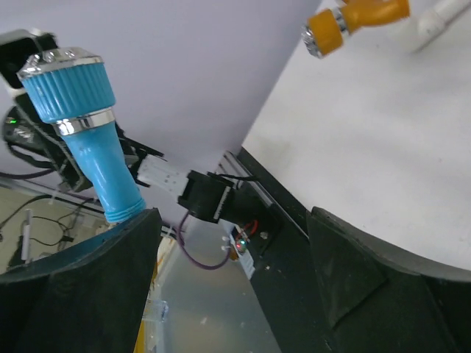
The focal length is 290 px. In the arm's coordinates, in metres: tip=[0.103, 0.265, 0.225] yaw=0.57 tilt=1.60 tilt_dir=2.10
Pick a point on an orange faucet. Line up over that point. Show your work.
Orange faucet: at (326, 32)
Where the gripper would land: (453, 296)
Gap right in the image ~ 0.063 m (measured parallel to the ground, though from here the point appears left of the landing spot)
Gap up in the image ~ 0.180 m
Image right, in the arm's axes = (cos(yaw), sin(yaw)) = (cos(0.57), sin(0.57)) = (0.842, 0.540)
Image up, in the arm's axes = (-sin(yaw), cos(yaw)) = (-0.540, 0.842)
Move = gap right * image right + gap up * image up = 0.063 * (0.842, 0.540) + 0.180 * (-0.540, 0.842) = (-0.044, 0.186) m
Goal = tip + move = (0.103, 0.265) + (-0.044, 0.186) = (0.059, 0.451) m
Length of the move = sqrt((-0.044)**2 + 0.186**2) = 0.191 m
Lined up before moving (within 0.02 m)? 0.191 >= 0.02, so no
